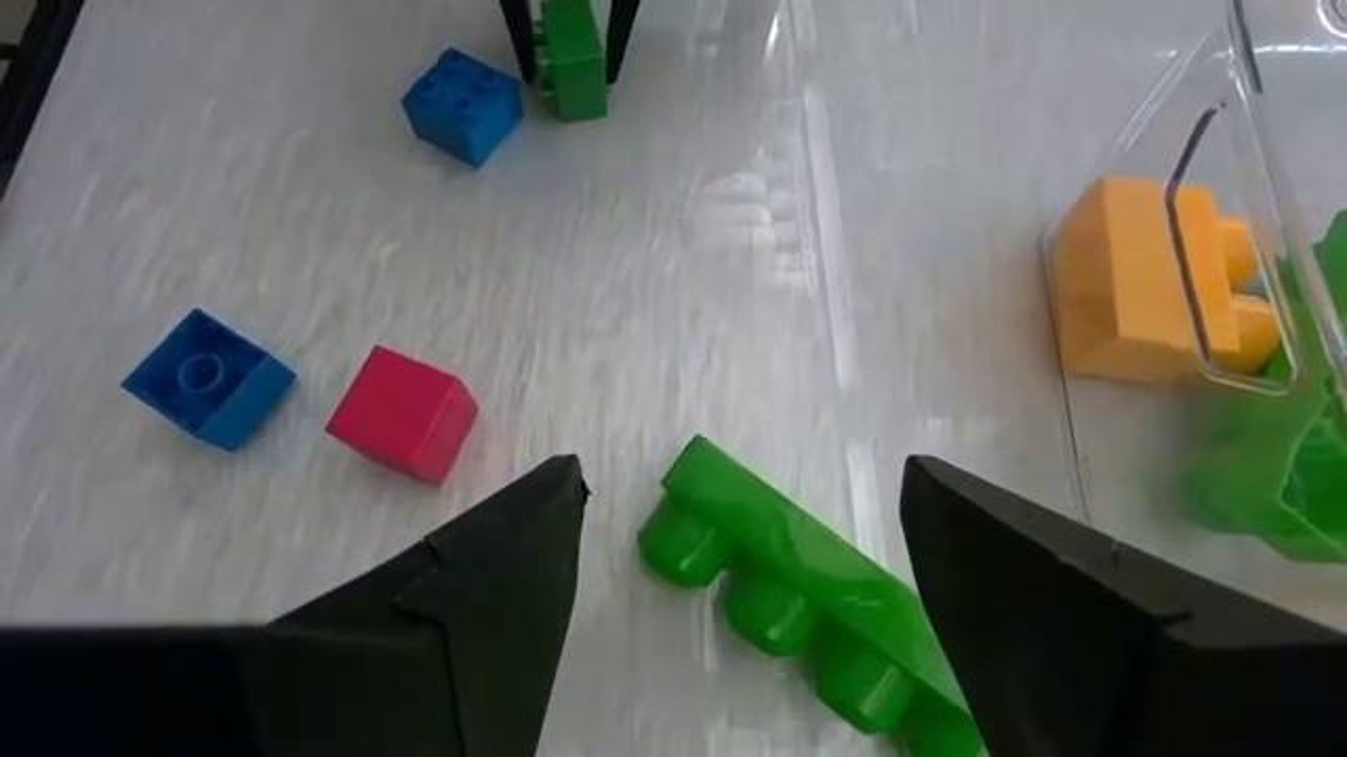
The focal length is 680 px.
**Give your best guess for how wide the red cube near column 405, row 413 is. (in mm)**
38 millimeters.

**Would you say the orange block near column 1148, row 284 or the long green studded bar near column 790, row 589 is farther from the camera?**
The orange block.

